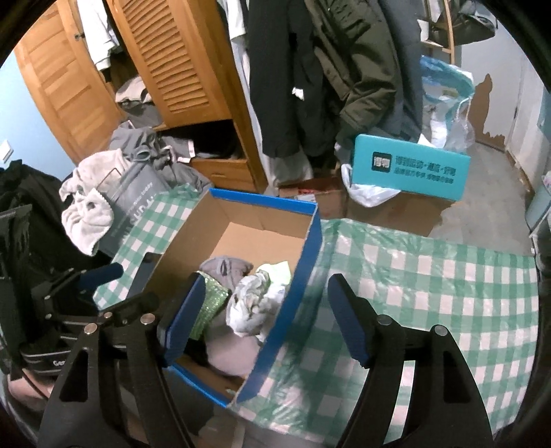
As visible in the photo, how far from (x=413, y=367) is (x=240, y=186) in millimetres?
974

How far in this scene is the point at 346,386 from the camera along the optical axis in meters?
0.24

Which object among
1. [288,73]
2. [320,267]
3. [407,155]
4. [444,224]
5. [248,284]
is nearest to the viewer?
[248,284]

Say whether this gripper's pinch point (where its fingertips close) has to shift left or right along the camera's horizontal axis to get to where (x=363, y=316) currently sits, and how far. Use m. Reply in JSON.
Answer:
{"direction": "right", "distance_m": 0.039}

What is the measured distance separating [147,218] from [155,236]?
85 mm

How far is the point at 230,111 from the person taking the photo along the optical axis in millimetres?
690

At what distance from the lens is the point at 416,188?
461 mm

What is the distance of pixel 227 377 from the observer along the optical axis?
0.28 m

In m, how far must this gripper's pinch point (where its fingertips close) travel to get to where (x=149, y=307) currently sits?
0.10

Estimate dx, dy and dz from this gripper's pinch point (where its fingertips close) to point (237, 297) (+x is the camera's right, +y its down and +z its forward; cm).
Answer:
(-3.9, 6.1, 13.8)

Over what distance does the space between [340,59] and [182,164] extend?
87.5cm

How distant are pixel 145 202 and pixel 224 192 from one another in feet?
1.35

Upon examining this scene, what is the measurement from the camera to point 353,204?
684 millimetres

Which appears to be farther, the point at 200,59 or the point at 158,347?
the point at 200,59

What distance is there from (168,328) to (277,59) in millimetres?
597

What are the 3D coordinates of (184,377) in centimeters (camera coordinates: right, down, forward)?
(-10.2, 19.3, 20.0)

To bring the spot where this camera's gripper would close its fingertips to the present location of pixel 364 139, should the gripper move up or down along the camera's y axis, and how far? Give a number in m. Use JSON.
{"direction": "up", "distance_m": 0.243}

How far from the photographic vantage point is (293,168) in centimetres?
86.3

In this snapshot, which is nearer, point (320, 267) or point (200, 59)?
point (320, 267)

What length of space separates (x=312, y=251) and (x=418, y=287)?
21.7cm

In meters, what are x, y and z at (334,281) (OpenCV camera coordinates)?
(0.036, 0.031, 0.107)

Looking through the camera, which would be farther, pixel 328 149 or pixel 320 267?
pixel 328 149

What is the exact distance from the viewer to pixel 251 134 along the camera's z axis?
830 millimetres

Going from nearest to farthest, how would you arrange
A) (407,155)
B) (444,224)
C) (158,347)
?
(158,347)
(407,155)
(444,224)

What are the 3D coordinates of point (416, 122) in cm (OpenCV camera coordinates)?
(37.1, -24.9, 38.7)

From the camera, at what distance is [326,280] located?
34.3 centimetres

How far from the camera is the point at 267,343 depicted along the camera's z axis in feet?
0.71
